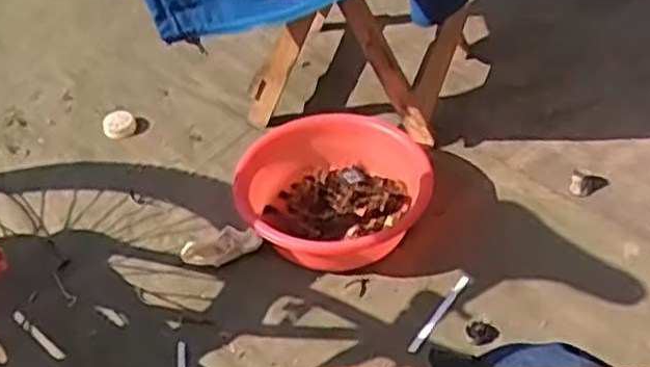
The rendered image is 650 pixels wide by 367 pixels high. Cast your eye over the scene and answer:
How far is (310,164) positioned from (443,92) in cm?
29.6

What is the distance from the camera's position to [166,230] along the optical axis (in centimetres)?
109.9

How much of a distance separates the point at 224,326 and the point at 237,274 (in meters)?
0.077

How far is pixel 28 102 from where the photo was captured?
4.261 feet

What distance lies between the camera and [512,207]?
1.066m

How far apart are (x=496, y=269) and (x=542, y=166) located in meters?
0.229

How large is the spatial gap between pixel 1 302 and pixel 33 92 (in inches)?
17.83

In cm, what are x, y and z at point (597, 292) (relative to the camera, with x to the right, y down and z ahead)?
(35.7, 14.3, 99.7)

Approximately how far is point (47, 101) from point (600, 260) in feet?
3.010

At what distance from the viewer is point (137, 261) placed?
1035mm

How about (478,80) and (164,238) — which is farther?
(478,80)

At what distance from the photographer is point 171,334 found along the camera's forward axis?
3.179ft

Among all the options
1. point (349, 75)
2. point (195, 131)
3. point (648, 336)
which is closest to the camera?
point (648, 336)

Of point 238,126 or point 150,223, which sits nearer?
point 150,223

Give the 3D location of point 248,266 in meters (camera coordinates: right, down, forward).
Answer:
(-0.102, 0.111, 1.023)

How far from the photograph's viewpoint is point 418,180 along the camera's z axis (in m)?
1.055

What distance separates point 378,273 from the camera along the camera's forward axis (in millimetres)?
1024

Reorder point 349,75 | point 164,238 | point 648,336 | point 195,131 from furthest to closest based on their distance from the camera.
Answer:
point 349,75 > point 195,131 > point 164,238 > point 648,336

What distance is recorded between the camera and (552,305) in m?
0.975

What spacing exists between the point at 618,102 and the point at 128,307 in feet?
2.807

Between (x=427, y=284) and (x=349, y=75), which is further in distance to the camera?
(x=349, y=75)

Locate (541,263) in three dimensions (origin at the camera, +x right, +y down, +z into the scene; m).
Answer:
(0.289, 0.107, 1.015)

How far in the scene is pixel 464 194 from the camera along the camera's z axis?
1.112 m
